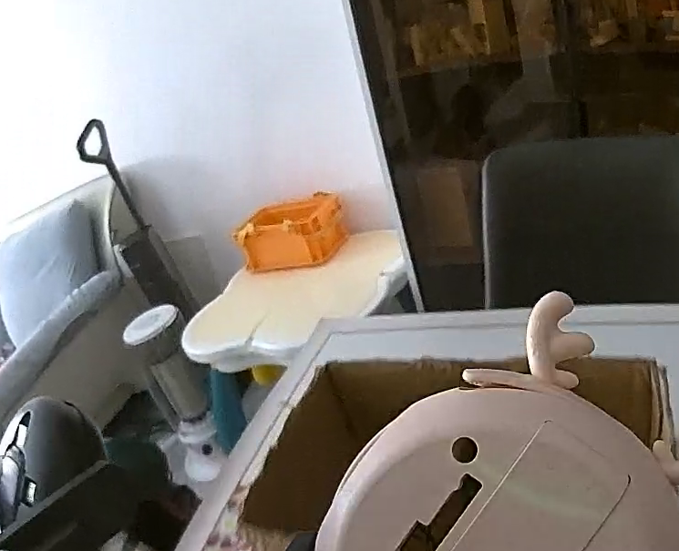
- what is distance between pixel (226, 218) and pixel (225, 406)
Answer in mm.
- 701 mm
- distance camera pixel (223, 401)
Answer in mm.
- 1526 mm
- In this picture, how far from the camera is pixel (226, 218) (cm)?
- 195.0 cm
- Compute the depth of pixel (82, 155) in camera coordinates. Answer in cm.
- 163.4 cm
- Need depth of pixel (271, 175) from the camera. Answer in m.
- 1.797 m
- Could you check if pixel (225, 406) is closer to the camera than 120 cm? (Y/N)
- N
